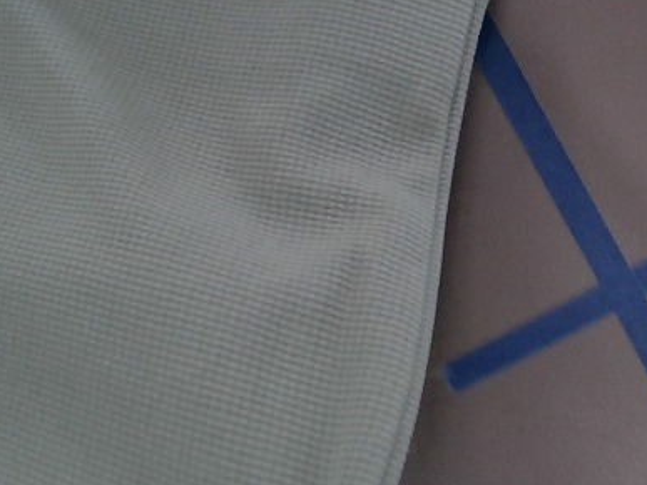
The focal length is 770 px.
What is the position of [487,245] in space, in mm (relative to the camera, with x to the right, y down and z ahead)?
(50, 1, 242)

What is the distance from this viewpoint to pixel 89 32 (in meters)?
0.240

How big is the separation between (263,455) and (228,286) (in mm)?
50

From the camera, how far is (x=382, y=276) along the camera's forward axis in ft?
0.723

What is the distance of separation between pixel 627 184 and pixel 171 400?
0.150 meters

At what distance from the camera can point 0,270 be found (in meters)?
0.236

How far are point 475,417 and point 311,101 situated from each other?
0.361ft

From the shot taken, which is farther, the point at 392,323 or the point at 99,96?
the point at 99,96

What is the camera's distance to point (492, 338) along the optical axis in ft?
0.797

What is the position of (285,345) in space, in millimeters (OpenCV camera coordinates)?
(-11, 30, 222)

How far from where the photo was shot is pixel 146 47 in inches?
9.45

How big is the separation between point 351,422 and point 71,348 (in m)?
0.090

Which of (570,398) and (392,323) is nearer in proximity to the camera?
(392,323)

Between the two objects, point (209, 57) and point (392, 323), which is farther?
point (209, 57)

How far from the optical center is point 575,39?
9.39 inches

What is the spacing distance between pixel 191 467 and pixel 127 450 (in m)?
0.021

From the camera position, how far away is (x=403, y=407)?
205 mm

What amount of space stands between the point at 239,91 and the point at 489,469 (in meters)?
0.141

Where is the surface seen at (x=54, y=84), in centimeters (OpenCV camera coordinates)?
(-8.5, -5.0, 24.0)

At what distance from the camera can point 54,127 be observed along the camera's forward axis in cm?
23.9

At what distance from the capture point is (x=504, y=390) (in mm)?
243
